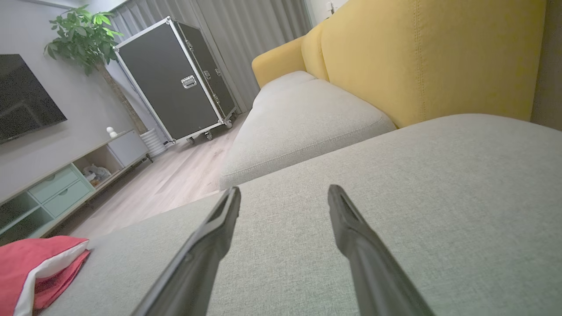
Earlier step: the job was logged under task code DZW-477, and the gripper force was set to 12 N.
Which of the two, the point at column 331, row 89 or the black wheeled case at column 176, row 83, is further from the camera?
I think the black wheeled case at column 176, row 83.

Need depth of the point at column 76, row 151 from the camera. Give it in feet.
It's about 7.5 feet away.

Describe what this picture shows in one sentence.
Two gripper fingers reach over a grey sofa seat with yellow back cushions in a living room, with a red-and-white cloth at the left and a black wheeled case, a plant, a cabinet and a wall-mounted screen in the background.

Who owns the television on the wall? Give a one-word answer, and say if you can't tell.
Unknown

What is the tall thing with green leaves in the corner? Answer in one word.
Plant

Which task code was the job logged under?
Task code DZW-477

